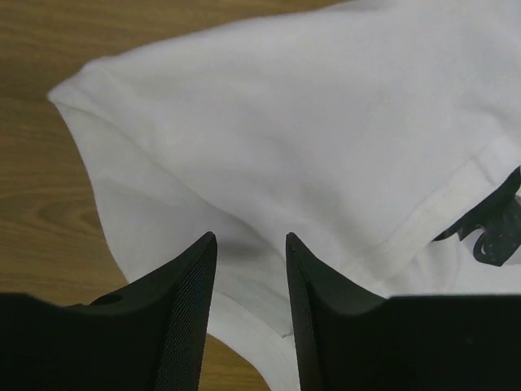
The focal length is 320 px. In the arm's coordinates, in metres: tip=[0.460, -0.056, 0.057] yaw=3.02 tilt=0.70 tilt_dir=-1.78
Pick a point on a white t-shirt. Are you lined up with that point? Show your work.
White t-shirt: at (350, 126)
Going straight down, the gripper lands at: (247, 222)
Offset right in the picture ≈ 0.057 m
Offset up in the picture ≈ 0.053 m
Picture right, in the arm's axes = (cos(yaw), sin(yaw)) = (cos(3.02), sin(3.02)) = (-0.993, 0.121)
Picture up, in the arm's axes = (-sin(yaw), cos(yaw)) = (-0.121, -0.993)
Move = offset right × picture right + offset up × picture up = 0.057 × (-0.993, 0.121) + 0.053 × (-0.121, -0.993) = (-0.063, -0.046) m
New position = tip + move = (0.460, -0.056) + (-0.063, -0.046) = (0.397, -0.102) m
Distance to move = √((-0.063)² + (-0.046)²) = 0.078 m
Lined up (within 0.02 m)? 0.078 ≥ 0.02, so no
